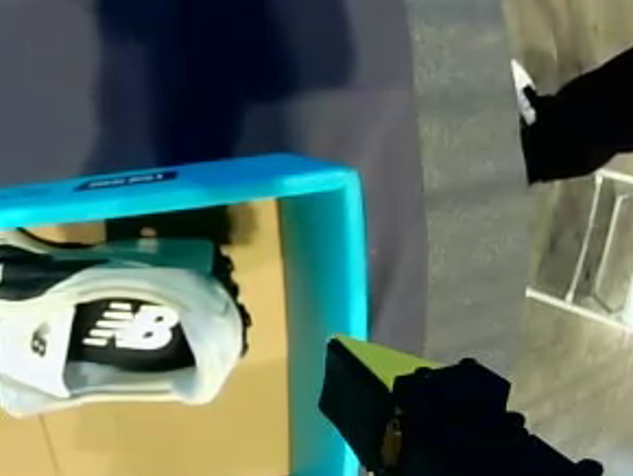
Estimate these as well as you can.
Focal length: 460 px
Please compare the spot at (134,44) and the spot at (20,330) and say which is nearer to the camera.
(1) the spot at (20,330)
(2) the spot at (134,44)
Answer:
1
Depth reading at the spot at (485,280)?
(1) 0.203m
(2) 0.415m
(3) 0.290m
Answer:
2
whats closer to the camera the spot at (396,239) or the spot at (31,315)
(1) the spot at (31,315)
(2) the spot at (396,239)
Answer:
1
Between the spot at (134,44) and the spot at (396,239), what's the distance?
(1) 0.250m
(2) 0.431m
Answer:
1
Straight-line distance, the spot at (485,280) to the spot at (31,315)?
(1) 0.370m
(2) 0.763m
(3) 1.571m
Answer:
1
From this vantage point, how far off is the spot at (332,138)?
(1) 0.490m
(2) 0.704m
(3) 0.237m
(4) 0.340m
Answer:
4
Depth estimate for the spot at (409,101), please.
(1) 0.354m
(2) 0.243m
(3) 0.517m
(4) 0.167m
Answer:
1
